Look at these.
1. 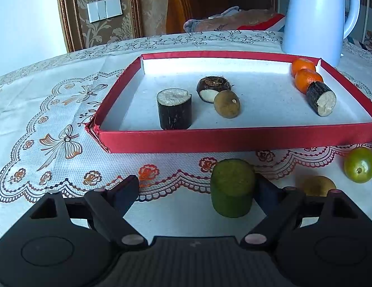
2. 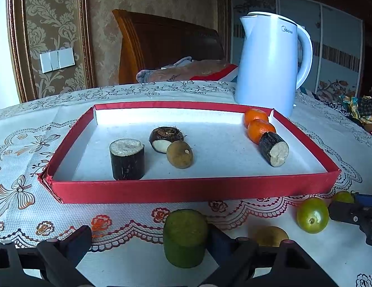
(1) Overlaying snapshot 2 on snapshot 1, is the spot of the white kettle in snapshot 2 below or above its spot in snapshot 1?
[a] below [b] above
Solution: [a]
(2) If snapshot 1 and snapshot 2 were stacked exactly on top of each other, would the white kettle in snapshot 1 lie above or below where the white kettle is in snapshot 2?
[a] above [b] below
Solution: [a]
